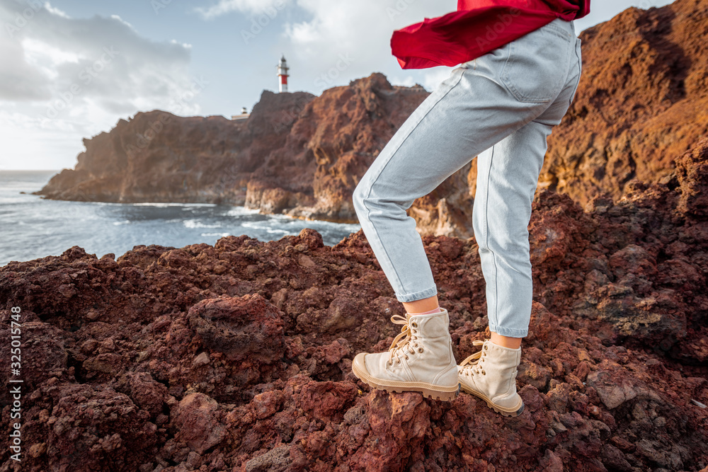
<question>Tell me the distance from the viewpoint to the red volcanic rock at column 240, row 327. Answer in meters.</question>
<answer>It's about 1.24 meters away.</answer>
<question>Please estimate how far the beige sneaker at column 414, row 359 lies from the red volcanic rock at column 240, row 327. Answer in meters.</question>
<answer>Straight line: 0.60 meters.</answer>
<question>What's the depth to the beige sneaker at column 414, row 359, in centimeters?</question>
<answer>I'd estimate 95 centimeters.</answer>
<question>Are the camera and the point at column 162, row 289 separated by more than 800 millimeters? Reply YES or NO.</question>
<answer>YES</answer>
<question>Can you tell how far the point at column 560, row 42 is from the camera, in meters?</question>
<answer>Looks like 0.84 meters.</answer>
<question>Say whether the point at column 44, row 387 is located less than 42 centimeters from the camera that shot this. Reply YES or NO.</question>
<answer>NO</answer>
